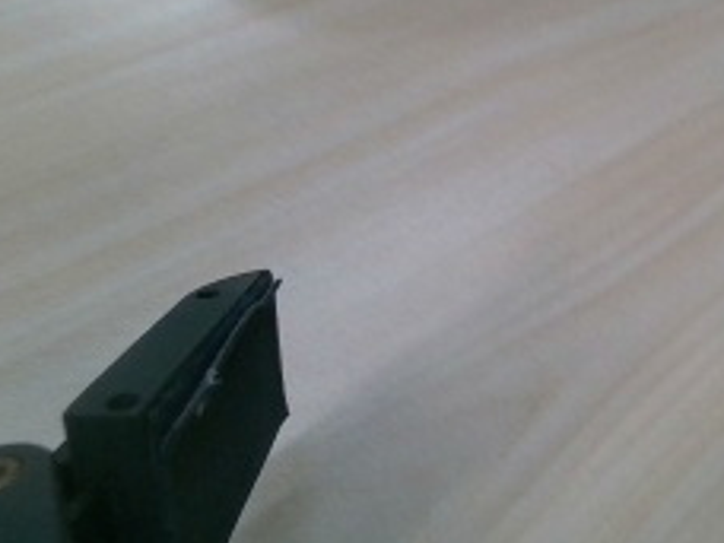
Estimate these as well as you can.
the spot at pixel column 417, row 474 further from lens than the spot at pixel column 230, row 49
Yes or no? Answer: No.
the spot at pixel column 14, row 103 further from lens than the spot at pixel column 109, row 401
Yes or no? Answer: Yes.
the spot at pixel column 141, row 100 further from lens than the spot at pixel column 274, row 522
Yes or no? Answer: Yes.
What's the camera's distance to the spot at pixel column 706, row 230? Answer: Close to 16.8 centimeters.
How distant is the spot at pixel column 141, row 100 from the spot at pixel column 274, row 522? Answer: Looks like 10.1 centimeters.
